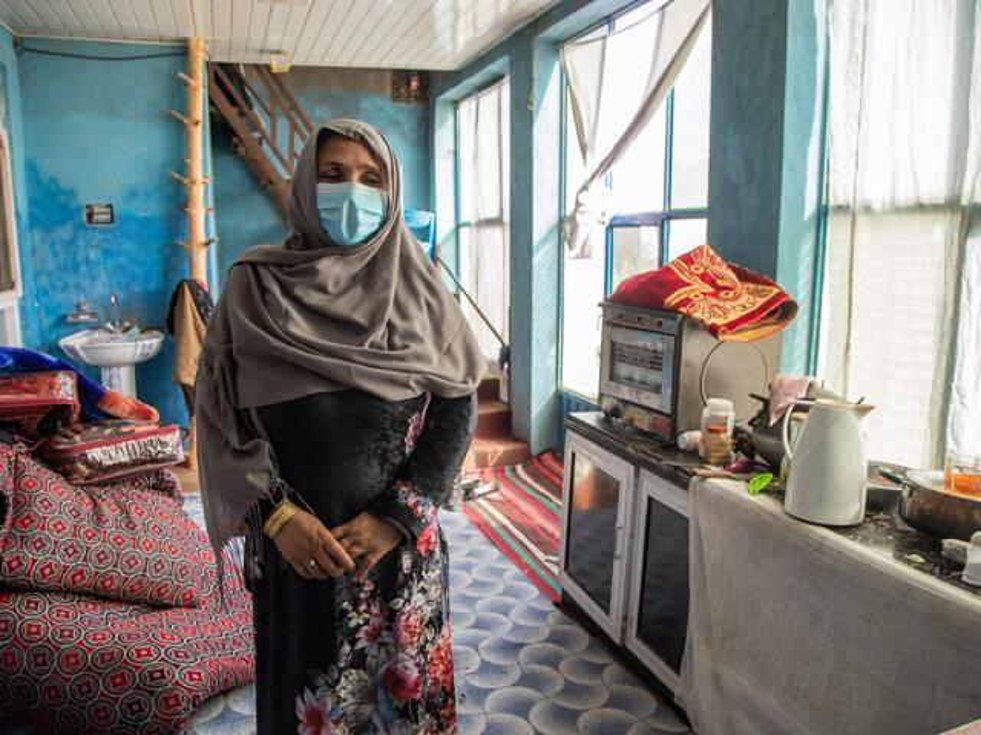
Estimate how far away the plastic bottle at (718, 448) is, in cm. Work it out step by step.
Edges: (716, 424), (716, 466)
Actual size ≈ 11.5 cm
Size in pixels = 466 − 424 = 42 px
Focal length ≈ 740 px
Depth = focal length × actual size ÷ size in pixels = 740 × 11.5 ÷ 42 = 202.6 cm
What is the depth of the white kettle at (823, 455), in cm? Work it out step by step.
Edges: (828, 399), (828, 526)
Actual size ≈ 26.3 cm
Size in pixels = 526 − 399 = 127 px
Depth = focal length × actual size ÷ size in pixels = 740 × 26.3 ÷ 127 = 153.2 cm
